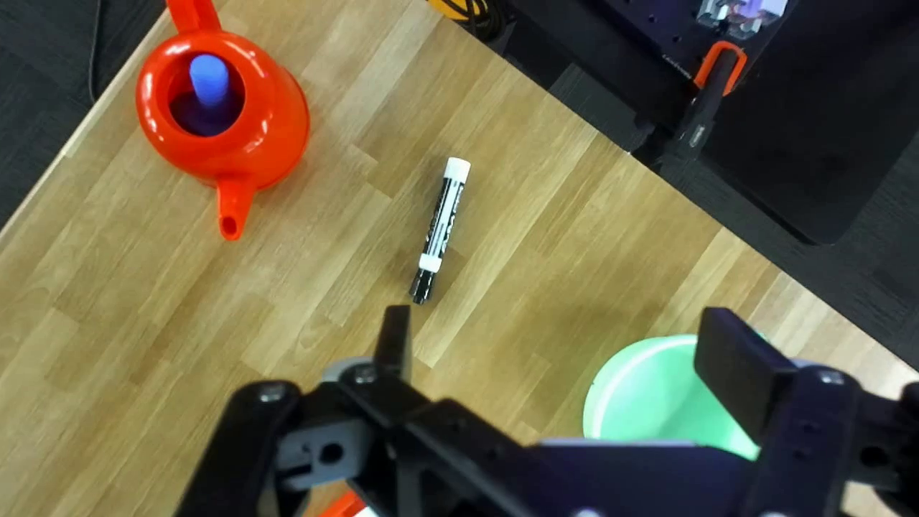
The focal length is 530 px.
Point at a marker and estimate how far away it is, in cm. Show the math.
Position in the image: (439, 227)
Edges: (419, 303), (460, 158)
Size in pixels = √((460 - 419)² + (303 - 158)²) = 151 px
True size ≈ 12.1 cm
Depth = focal length · true size / size in pixels = 530 · 12.1 / 151 = 42.5 cm
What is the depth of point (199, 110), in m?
0.361
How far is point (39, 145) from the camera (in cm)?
111.8
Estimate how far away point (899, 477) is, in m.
0.113
